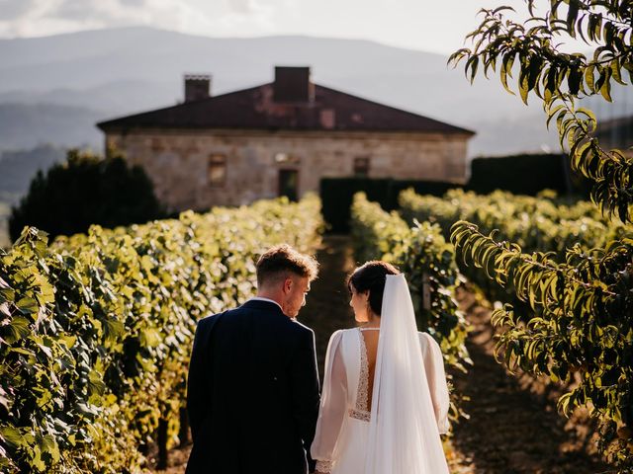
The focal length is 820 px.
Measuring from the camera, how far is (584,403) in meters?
3.39

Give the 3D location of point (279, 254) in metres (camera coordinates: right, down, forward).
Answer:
(-0.17, 0.08, 3.88)

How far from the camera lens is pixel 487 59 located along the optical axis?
10.7 feet

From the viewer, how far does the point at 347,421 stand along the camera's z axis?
13.3 ft

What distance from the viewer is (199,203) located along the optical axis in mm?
41812

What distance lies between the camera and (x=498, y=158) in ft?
128

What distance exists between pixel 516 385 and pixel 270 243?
4108 millimetres

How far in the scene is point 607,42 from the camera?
9.97ft

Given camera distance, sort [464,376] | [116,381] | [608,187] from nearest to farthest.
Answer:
[608,187] < [116,381] < [464,376]

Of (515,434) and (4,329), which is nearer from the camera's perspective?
(4,329)

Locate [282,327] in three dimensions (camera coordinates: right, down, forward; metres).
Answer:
(-0.16, 0.42, 3.81)

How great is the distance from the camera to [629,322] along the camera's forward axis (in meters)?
3.07

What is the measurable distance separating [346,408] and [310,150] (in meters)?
37.7

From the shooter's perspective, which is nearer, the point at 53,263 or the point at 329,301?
the point at 53,263

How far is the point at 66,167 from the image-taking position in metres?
26.3

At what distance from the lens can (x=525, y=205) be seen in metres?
20.3

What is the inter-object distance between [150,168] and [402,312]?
3852cm

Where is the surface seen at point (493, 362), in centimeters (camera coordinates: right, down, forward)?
(264, 188, 1230)

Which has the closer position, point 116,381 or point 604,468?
point 116,381

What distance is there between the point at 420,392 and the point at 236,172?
125ft

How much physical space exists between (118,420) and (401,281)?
2642 millimetres

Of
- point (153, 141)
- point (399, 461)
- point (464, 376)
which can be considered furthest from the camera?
point (153, 141)

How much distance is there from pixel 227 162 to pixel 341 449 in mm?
38059
